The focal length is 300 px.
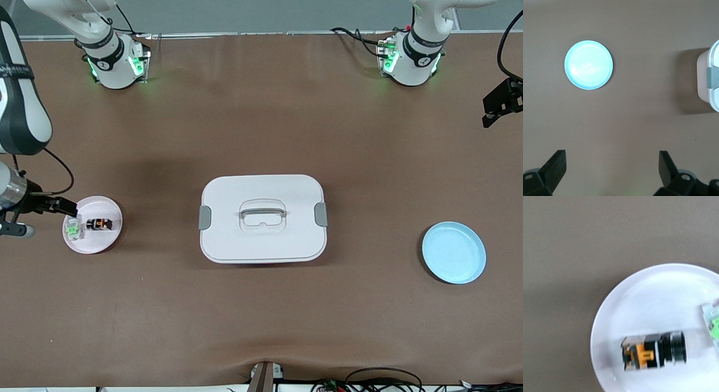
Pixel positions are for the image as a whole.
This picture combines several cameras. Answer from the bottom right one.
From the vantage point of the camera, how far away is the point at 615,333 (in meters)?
0.34

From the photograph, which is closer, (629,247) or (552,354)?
(629,247)

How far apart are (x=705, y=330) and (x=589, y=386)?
15.3 centimetres

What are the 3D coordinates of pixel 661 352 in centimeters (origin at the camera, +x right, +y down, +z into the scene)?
(4.2, 6.0, 30.8)

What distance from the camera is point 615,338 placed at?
34.5cm

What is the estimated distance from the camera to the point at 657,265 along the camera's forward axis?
0.32 meters

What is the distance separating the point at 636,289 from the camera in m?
0.33

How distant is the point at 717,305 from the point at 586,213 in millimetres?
172

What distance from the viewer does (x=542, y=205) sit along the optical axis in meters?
0.35

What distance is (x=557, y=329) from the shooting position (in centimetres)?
36.3

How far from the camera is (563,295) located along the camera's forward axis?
356mm

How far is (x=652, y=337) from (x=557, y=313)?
0.374 feet

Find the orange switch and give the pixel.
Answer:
(651, 352)

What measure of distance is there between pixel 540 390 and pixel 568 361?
51 millimetres

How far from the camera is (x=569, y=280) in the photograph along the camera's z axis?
1.157 feet

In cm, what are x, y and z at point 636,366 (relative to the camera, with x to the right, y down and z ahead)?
(1.6, 7.6, 31.6)

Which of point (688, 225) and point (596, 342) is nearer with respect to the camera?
point (688, 225)

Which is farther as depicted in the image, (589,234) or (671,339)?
(589,234)
